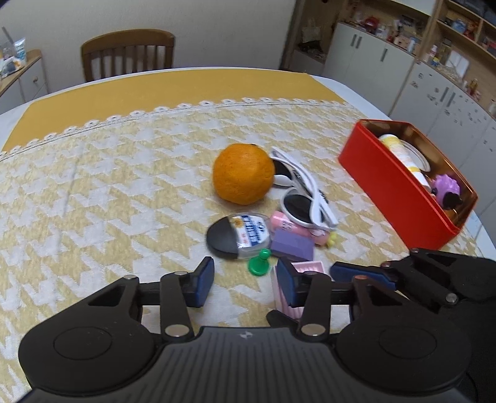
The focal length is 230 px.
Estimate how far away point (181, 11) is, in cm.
74.1
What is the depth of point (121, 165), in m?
0.217
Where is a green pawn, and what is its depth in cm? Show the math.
Location: (259, 266)
Opposite edges: (257, 275), (260, 250)
Apparent size = √((260 - 257)² + (275 - 250)²) = 25 px
True size ≈ 1.9 cm
Distance from the camera = focal length · true size / apparent size = 230 · 1.9 / 25 = 17.5 cm
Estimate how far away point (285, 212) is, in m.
0.189
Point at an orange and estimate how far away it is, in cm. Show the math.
Location: (243, 168)
Opposite edges: (213, 169), (273, 178)
Apparent size = √((273 - 213)² + (178 - 169)²) = 61 px
True size ≈ 4.9 cm
Distance from the camera = focal length · true size / apparent size = 230 · 4.9 / 61 = 18.5 cm
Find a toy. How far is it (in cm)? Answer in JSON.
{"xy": [295, 246], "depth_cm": 17.3}
